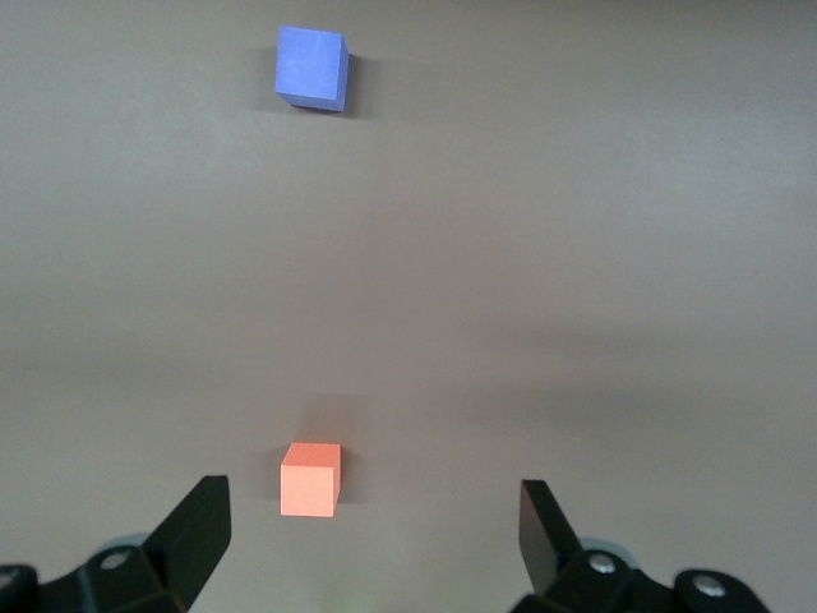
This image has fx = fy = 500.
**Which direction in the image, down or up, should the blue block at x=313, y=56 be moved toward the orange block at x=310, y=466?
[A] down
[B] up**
A

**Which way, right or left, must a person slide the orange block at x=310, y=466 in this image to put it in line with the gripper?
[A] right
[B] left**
A

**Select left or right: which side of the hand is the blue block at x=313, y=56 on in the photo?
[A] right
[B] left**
B

